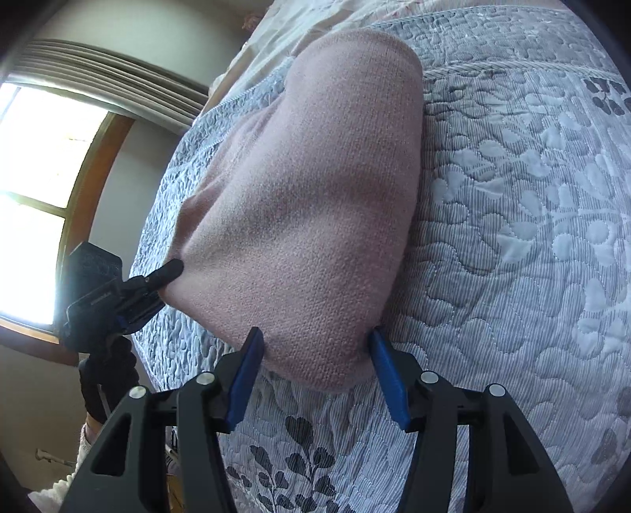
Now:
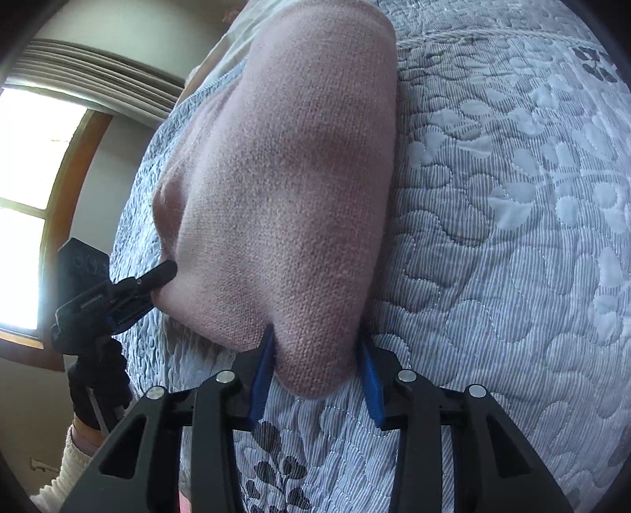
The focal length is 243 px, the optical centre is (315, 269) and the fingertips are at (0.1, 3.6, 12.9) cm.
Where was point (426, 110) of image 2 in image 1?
[449, 148]
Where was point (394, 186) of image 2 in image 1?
[418, 218]
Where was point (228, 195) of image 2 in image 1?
[270, 212]
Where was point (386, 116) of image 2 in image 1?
[412, 156]
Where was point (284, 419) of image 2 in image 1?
[317, 415]
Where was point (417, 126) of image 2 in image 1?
[440, 163]
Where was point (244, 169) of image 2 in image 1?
[289, 193]
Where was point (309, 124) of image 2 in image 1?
[350, 162]
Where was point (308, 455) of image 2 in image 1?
[337, 446]
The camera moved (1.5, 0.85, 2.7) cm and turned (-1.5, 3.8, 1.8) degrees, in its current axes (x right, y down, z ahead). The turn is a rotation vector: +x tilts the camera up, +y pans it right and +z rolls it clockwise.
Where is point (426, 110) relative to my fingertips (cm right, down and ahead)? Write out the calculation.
Match in image 1: (449, 148)
Lens distortion: too large to triangulate
Depth by eye: about 12.6 cm
Right of the camera: about 7.6 cm
Down from the camera: about -10.8 cm
Offset = (right, down, depth) - fingertips = (7.6, -10.8, 12.6) - (0.1, 3.6, 12.9) = (7.5, -14.4, -0.3) cm
If I closed now, would that point be between the fingertips? no
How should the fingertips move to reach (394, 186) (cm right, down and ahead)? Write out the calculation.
Match in image 1: (418, 218)
Lens distortion: too large to triangulate
Depth by eye: about 13.2 cm
Right of the camera: about 4.6 cm
Down from the camera: about -4.9 cm
Offset = (right, down, depth) - fingertips = (4.6, -4.9, 13.2) - (0.1, 3.6, 12.9) = (4.5, -8.5, 0.3) cm
If I closed now, would that point be between the fingertips? no
